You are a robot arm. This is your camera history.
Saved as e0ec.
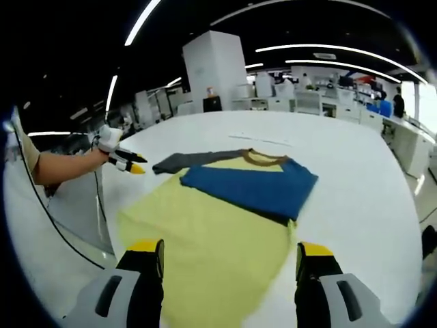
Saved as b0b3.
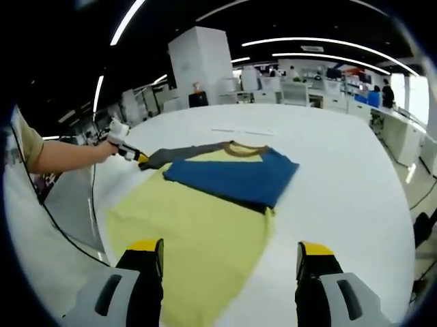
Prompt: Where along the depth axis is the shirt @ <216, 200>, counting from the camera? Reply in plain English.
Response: Looks like 26.4 centimetres.

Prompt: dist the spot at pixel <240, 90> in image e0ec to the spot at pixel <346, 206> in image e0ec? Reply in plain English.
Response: The distance is about 287.3 centimetres.

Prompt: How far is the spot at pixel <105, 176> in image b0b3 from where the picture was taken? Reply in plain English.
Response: It's about 49.2 centimetres away.

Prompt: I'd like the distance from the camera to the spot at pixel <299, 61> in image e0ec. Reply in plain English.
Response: The camera is 383.8 centimetres from the spot at pixel <299, 61> in image e0ec.

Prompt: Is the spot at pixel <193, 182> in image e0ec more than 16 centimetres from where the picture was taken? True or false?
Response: True

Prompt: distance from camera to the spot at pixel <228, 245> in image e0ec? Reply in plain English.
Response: That's 20.0 centimetres.

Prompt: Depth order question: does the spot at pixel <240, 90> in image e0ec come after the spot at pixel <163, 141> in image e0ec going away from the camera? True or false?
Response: True

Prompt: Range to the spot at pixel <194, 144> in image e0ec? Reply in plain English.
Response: I'd estimate 59.9 centimetres.

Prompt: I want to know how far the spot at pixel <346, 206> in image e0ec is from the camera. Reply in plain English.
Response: About 19.6 centimetres from the camera.

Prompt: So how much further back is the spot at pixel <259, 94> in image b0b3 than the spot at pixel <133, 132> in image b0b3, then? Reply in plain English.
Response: Around 100.1 centimetres, I think.

